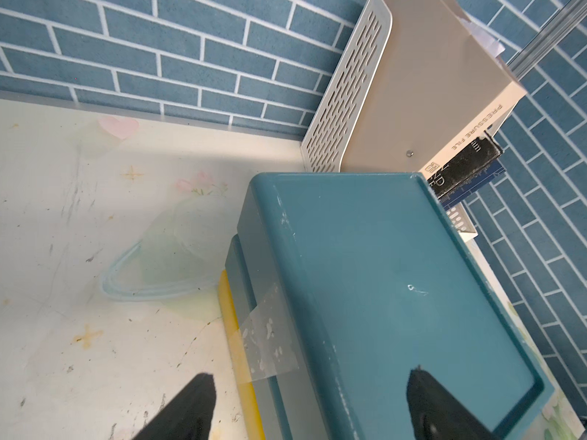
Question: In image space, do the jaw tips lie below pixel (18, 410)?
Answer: No.

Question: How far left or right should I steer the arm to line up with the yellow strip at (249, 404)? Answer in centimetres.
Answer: 6.6 centimetres to the left, roughly.

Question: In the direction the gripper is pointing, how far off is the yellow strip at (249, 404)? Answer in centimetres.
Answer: 9.6 centimetres.

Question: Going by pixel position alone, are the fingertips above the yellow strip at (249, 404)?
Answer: Yes.

